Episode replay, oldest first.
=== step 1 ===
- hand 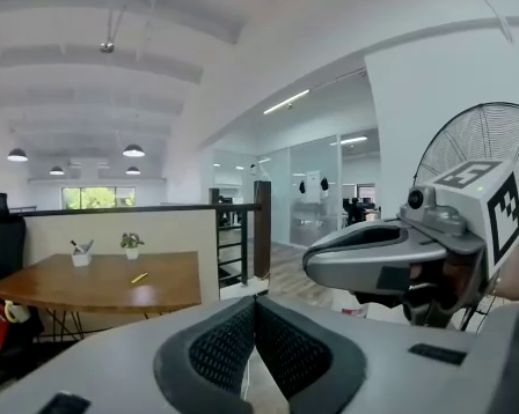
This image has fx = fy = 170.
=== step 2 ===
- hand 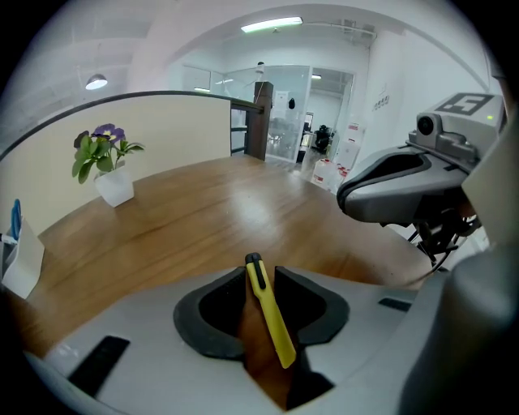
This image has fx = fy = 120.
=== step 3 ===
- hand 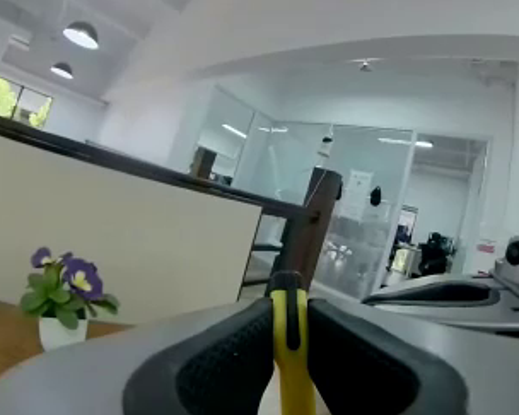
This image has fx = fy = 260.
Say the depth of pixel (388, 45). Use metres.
1.33 m

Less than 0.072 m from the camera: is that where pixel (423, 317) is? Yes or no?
no

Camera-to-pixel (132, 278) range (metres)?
0.70 m

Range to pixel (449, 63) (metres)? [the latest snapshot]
2.51 m

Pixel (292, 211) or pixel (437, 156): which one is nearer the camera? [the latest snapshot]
pixel (292, 211)

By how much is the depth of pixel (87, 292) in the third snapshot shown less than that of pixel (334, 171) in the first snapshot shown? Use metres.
2.93 m

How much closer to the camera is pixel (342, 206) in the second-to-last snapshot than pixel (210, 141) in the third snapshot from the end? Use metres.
3.07 m

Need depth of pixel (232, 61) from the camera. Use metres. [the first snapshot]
2.24 m

